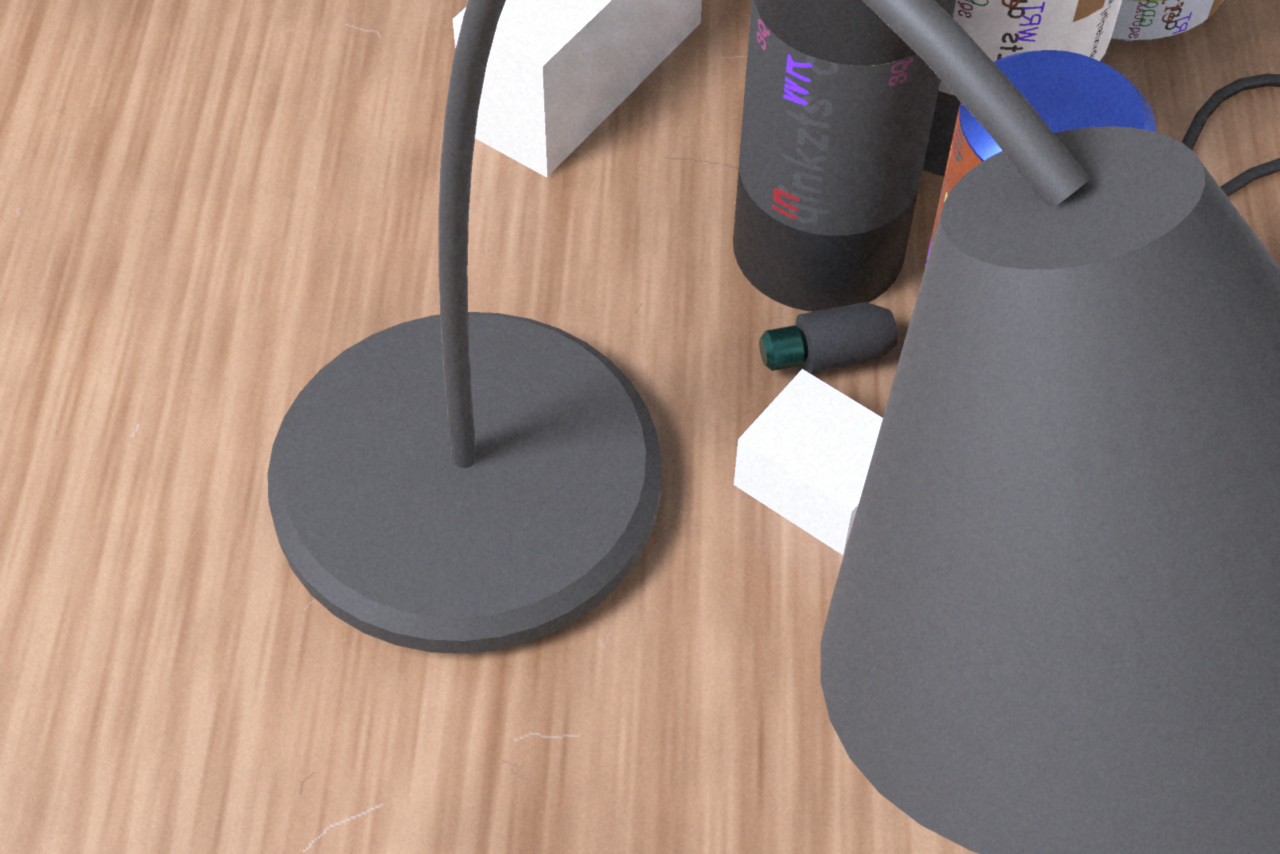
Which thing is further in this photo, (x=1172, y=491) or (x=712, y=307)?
(x=712, y=307)

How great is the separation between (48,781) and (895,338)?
11.59 inches

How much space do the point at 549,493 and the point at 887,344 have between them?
0.409 ft

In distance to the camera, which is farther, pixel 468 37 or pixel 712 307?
pixel 712 307

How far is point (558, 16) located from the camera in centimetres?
63.5

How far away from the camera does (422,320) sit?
0.606 m

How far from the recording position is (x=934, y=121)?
2.129ft

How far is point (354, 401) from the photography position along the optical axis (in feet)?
1.927

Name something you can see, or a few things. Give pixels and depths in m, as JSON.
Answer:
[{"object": "plug", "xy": [831, 339], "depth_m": 0.603}]

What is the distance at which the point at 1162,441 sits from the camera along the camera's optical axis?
27.6 cm

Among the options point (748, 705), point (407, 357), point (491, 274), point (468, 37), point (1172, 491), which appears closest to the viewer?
point (1172, 491)

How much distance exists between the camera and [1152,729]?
28.7 centimetres

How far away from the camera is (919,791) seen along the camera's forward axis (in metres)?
0.313

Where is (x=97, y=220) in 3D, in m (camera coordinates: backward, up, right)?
(-0.652, 0.072, -0.190)

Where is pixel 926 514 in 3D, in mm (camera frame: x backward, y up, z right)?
(-300, -14, 46)

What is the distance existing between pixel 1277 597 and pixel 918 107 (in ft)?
1.007

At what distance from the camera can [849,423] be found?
57.5 cm

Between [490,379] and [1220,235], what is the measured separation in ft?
1.123
